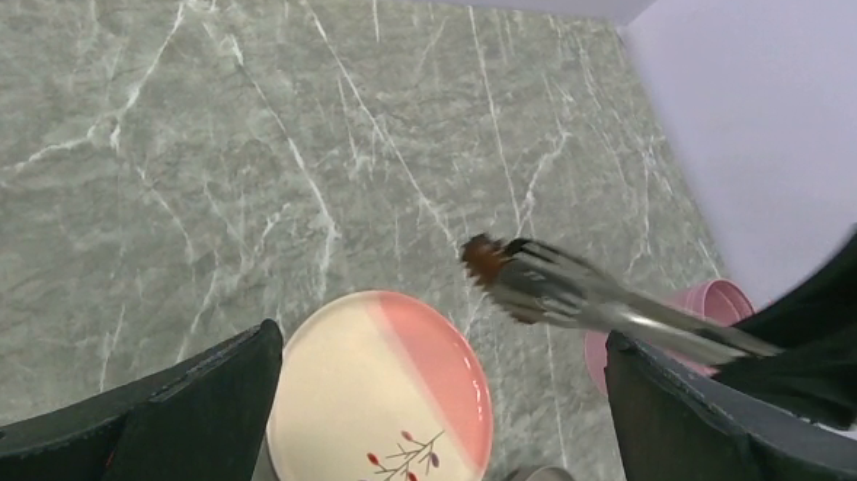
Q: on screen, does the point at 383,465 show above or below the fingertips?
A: below
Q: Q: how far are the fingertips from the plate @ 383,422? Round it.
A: 0.35 m
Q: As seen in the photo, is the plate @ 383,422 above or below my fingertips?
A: below
